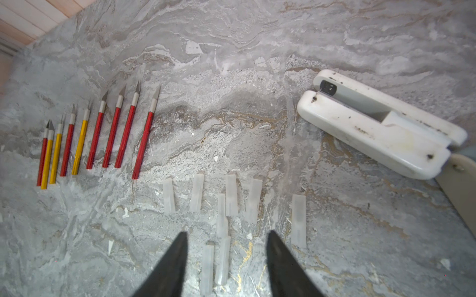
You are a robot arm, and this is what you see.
Operator: Question for the scene: gripper goes 8 centimeters ahead in its facing direction — is the carving knives at pixel x=111, y=136 still beyond it?
Robot: Yes.
Operator: Horizontal alignment with the carving knives at pixel x=111, y=136 requires moving which way, left or right?
Robot: left
